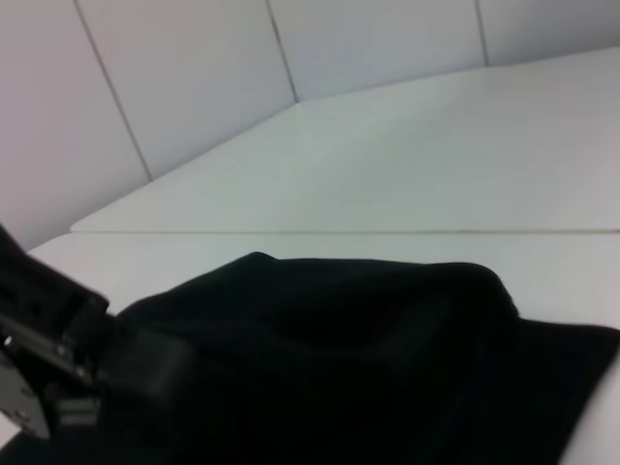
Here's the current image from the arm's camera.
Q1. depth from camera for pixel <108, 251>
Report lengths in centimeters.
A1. Around 67.2 centimeters.

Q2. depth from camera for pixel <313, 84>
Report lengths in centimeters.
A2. Around 118.6 centimeters.

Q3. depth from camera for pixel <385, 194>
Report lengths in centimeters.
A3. Around 57.9 centimeters.

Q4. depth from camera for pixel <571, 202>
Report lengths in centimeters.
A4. Around 44.0 centimeters.

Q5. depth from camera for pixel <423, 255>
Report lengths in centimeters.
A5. Around 43.1 centimeters.

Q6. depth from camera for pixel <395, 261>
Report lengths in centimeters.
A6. Around 43.4 centimeters.

